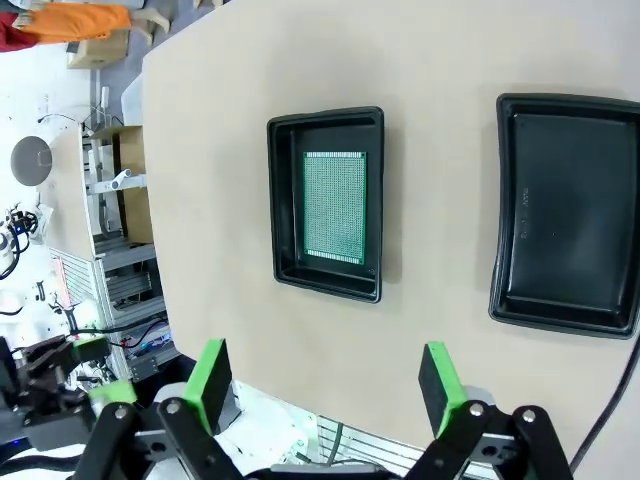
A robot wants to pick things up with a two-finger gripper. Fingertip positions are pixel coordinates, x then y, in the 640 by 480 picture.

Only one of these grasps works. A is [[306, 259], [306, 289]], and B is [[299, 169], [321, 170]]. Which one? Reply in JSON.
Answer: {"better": "A", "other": "misses"}

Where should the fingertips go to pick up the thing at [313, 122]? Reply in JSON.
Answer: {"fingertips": [[323, 256], [327, 300]]}

